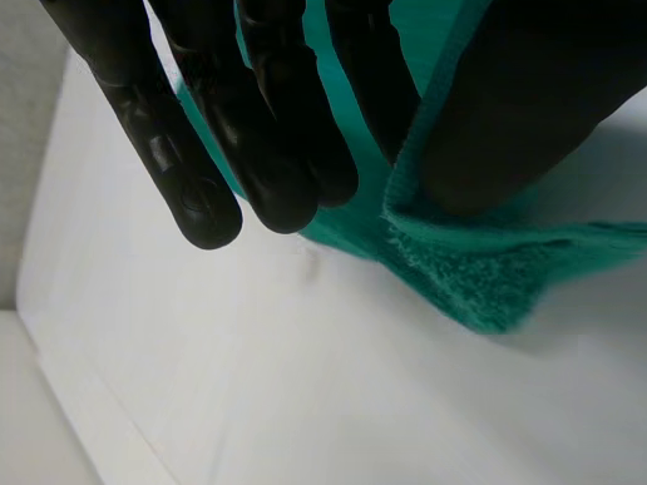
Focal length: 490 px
[request] Let me know the depth of pixel (426, 332).
[reply] 217 millimeters.
[request] How far is pixel (457, 405) from pixel (426, 332)?
[reply] 33 millimeters.
[request] Depth-wise, how much farther is pixel (124, 276) than pixel (457, 405)?
[reply] 241 millimeters.
[request] Compared with pixel (103, 330), is pixel (270, 312) closer to the camera?
[reply] Yes.
[request] Length of the straight line joining pixel (270, 312) and pixel (124, 276)?
[reply] 210 millimeters.
[request] distance camera pixel (642, 188)
[reply] 163 millimeters.
